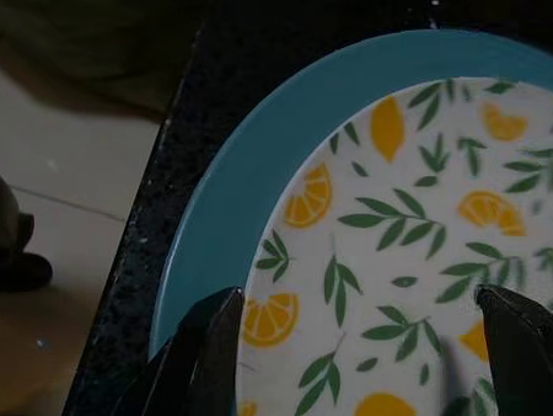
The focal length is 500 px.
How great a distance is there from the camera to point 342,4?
17.7 centimetres

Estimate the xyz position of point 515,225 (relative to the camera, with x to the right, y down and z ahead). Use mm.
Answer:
(76, 6, 151)

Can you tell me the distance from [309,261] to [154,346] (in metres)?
0.044

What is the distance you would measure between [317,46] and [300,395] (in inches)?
4.43

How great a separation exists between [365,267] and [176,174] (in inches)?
2.26

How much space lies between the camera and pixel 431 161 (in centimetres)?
14.9

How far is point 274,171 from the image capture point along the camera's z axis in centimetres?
12.7

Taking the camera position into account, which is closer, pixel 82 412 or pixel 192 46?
pixel 82 412

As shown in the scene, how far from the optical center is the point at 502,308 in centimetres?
9.5

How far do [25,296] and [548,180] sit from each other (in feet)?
2.713

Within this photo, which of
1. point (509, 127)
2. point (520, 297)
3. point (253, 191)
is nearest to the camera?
point (520, 297)

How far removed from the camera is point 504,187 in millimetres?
155

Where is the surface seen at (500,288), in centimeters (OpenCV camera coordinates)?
(4.7, 1.7, 10.1)

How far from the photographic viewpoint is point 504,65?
16.2 cm

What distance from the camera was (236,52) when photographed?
0.517 feet

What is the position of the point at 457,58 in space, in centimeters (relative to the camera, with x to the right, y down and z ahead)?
(5.8, -4.8, 15.6)

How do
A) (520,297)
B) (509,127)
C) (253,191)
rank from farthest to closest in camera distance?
(509,127)
(253,191)
(520,297)

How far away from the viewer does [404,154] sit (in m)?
0.146

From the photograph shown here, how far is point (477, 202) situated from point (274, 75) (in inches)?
2.95

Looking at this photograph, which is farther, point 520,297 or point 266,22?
point 266,22

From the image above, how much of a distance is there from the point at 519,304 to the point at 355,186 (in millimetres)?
57

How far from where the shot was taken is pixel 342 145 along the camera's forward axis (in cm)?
13.8

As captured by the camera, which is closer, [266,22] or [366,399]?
[366,399]
